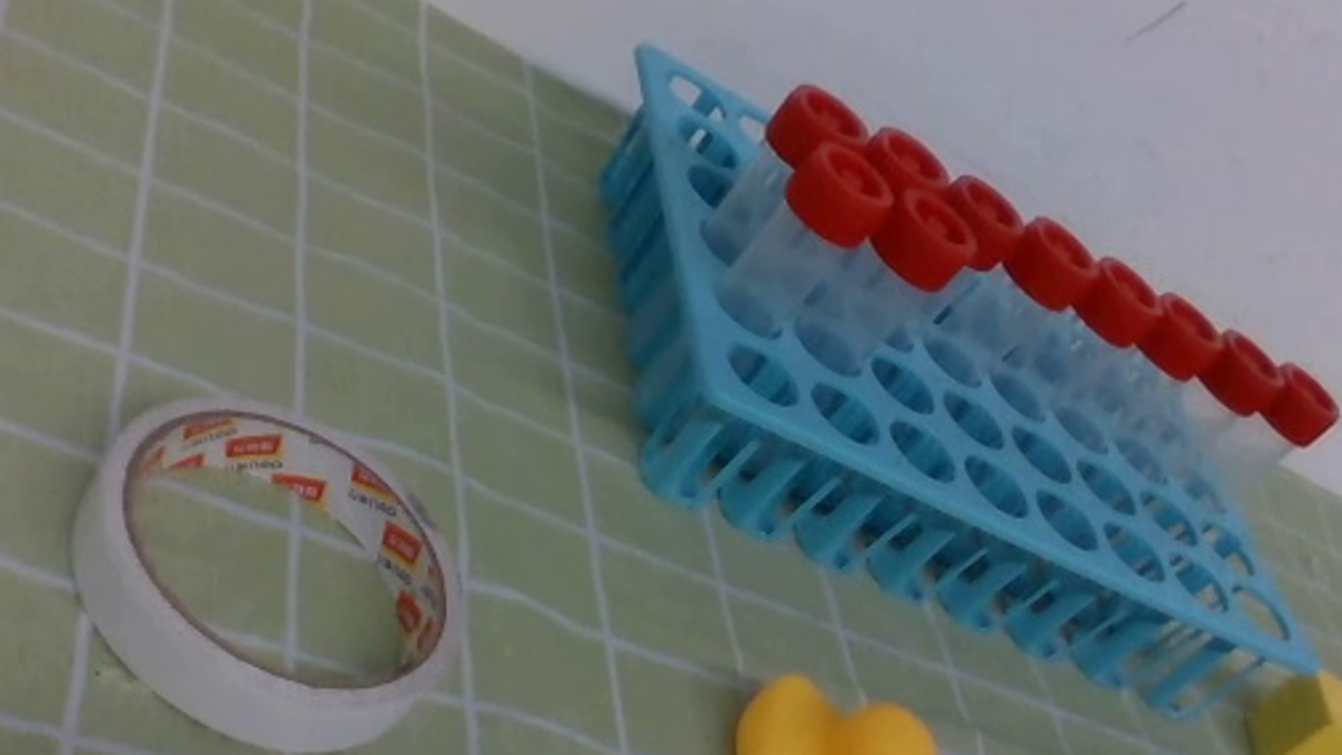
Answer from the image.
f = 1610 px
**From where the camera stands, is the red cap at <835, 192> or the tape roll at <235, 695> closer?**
the tape roll

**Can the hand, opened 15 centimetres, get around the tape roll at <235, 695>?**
yes

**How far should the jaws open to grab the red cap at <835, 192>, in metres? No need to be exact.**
0.03 metres

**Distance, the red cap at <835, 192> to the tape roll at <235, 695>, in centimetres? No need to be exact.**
26 centimetres

